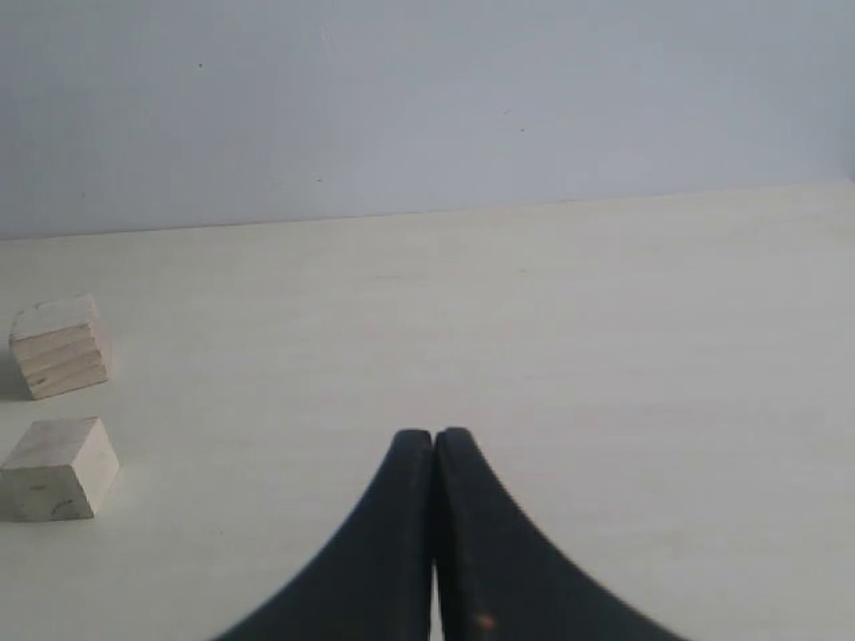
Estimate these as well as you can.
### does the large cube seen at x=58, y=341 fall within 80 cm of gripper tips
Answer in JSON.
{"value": true}

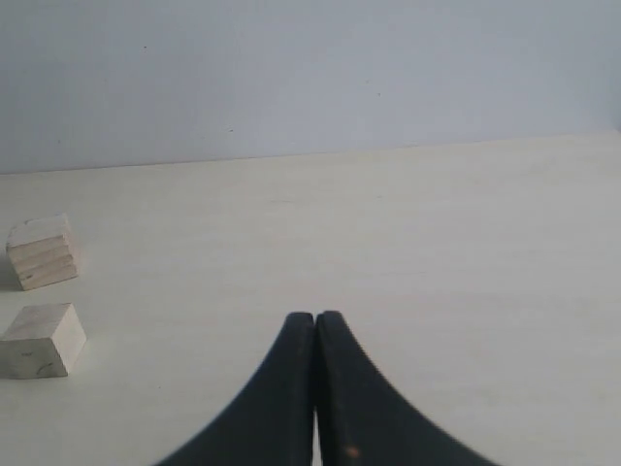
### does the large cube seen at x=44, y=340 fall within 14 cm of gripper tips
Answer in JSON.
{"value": false}

